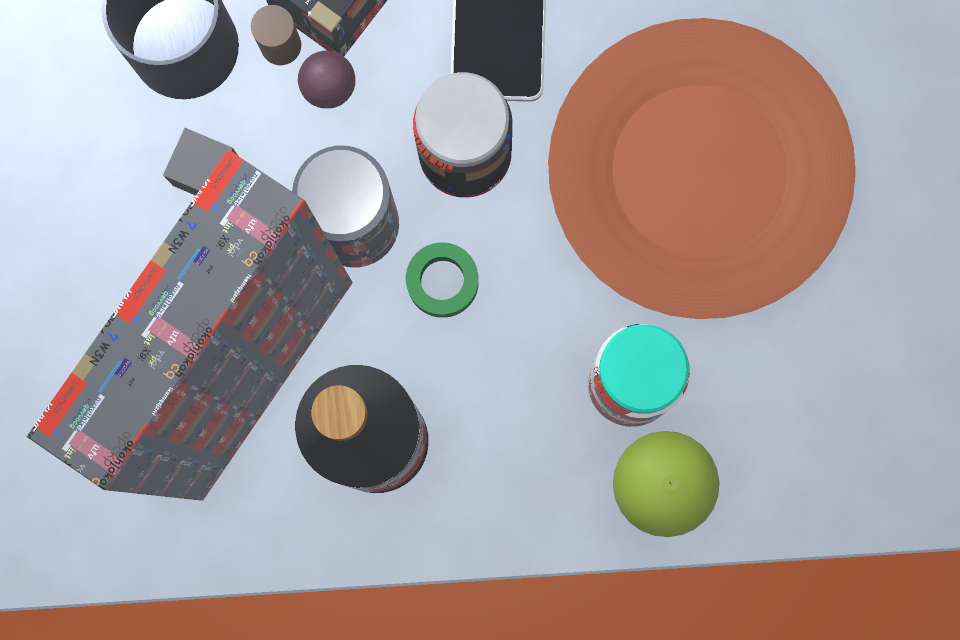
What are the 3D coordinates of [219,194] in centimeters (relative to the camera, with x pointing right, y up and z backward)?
(-14.6, 7.0, -93.7)

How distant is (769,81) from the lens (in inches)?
49.30

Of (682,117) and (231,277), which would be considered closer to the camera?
(231,277)

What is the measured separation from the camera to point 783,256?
123.4 cm

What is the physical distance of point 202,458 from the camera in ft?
3.69

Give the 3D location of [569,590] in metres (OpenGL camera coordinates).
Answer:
(0.102, -0.308, -1.909)

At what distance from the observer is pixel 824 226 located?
123.5 cm

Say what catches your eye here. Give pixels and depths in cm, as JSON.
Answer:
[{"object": "cylinder", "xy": [276, 35], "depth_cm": 122.0}, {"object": "cube", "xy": [194, 161], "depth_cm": 122.0}]

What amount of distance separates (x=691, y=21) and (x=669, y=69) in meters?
0.04

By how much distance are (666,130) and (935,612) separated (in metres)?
0.89

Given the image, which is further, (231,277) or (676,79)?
(676,79)

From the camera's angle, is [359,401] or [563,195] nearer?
[359,401]

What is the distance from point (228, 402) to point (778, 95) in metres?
0.47

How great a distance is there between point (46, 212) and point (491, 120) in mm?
354

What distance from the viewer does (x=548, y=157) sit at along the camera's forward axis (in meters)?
1.26

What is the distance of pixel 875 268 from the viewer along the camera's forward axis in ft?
4.08

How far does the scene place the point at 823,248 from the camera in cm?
123.1

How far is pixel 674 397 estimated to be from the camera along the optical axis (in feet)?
3.66
